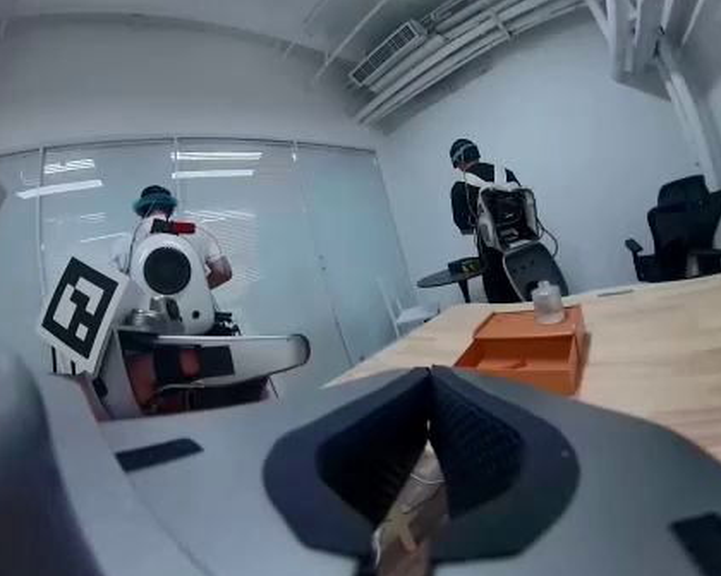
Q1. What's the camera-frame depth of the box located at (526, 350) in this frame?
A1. Its depth is about 497 mm.

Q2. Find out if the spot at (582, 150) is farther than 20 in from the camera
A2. Yes

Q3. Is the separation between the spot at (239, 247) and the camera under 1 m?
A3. No

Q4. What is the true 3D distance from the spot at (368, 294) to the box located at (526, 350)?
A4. Best guess: 2286 mm.

